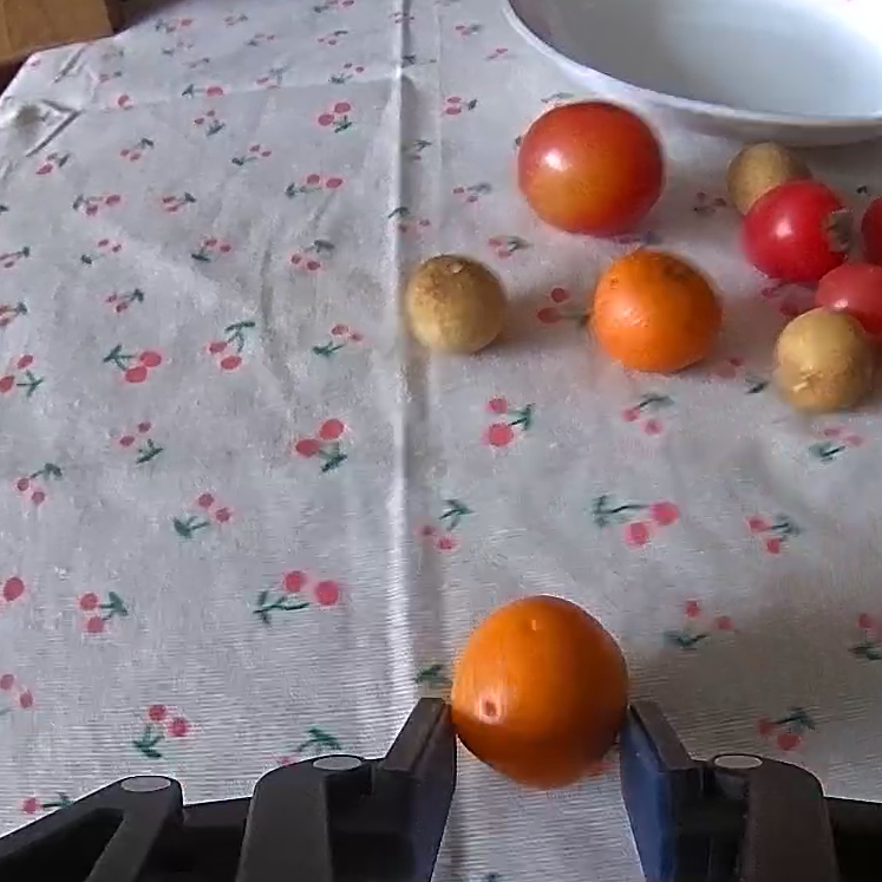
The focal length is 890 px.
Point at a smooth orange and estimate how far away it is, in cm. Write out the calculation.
Location: (540, 688)
Edges: (494, 769), (588, 613)
Size in the image = √((588 − 494)² + (769 − 613)²) = 182 px
Real size ≈ 3.0 cm
Depth = focal length × real size / size in the image = 890 × 3.0 / 182 = 14.7 cm
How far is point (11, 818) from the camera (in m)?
0.16
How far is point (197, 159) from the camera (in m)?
0.28
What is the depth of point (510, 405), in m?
0.22
